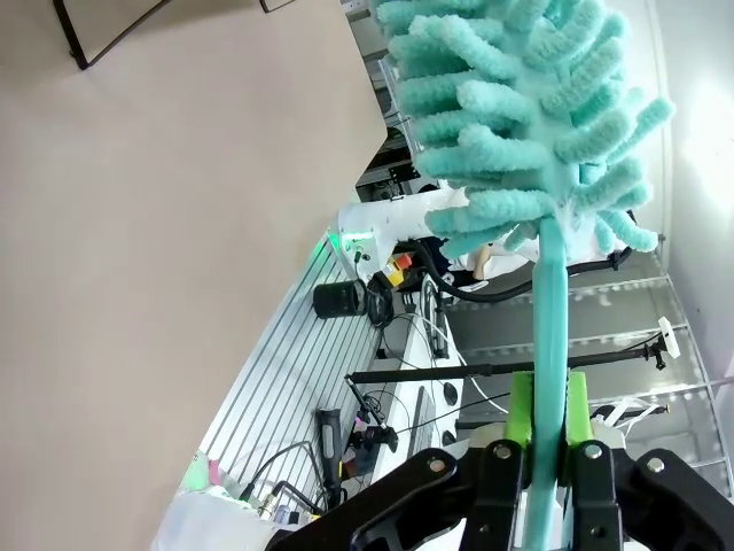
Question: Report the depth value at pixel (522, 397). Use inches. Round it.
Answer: Its depth is about 5 inches.

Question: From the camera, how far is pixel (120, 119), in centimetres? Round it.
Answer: Pixel (120, 119) sits about 35 centimetres away.

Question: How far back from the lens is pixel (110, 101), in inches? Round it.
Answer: 13 inches from the camera.

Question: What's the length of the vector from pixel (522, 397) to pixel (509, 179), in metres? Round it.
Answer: It's about 0.07 metres.

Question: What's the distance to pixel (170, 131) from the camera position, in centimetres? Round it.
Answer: Somewhere near 43 centimetres.

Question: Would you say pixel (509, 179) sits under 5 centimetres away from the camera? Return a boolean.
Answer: False

